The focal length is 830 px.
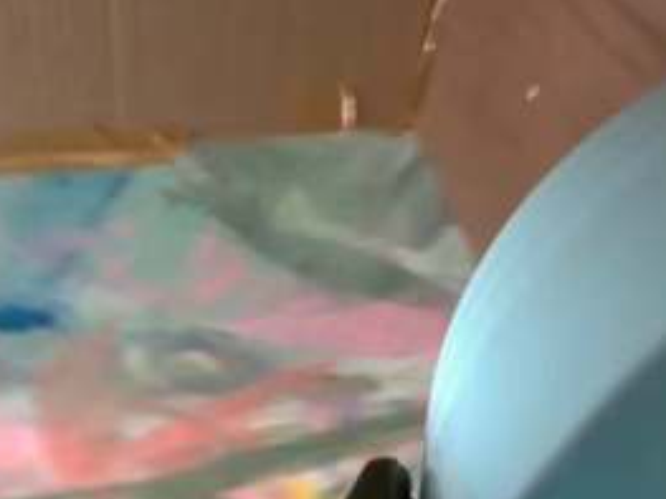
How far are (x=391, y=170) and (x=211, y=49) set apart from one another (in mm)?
175

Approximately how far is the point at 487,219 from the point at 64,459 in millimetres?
494

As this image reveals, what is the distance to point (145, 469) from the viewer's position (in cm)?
82.3

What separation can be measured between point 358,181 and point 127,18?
0.683 ft

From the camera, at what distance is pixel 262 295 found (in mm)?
656

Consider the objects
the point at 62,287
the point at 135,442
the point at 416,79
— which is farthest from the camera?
the point at 135,442

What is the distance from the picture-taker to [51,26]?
42.2 cm

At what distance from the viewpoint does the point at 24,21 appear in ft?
1.364

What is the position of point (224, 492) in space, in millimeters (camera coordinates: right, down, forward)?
(-112, 257, 906)

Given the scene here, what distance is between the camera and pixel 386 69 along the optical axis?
1.631 feet

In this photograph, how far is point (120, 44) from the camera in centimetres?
43.9

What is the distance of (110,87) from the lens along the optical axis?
18.10 inches

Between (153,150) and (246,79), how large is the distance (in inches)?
2.91

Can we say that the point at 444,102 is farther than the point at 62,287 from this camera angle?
No

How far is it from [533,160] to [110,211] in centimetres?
28.5

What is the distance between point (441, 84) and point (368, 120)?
0.063 m

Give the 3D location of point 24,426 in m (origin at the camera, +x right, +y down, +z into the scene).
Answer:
(-0.249, 0.144, 0.709)

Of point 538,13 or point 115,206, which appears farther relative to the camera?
point 115,206

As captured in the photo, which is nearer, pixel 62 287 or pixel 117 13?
pixel 117 13

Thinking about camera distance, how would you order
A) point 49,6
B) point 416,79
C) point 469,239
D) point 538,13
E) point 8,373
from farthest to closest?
point 8,373, point 416,79, point 469,239, point 49,6, point 538,13

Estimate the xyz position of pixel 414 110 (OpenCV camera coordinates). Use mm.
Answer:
(54, -91, 529)

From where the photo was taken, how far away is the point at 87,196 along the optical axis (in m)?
0.531

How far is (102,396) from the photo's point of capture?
0.708m
